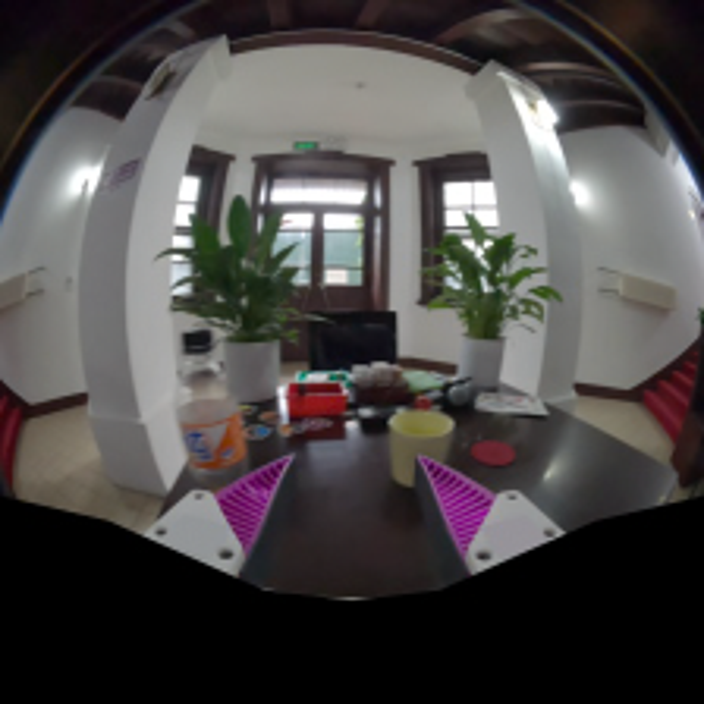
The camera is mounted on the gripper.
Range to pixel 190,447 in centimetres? 19.5
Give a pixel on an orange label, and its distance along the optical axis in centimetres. 227,447, 20.5 centimetres
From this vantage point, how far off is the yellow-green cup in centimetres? 34.1
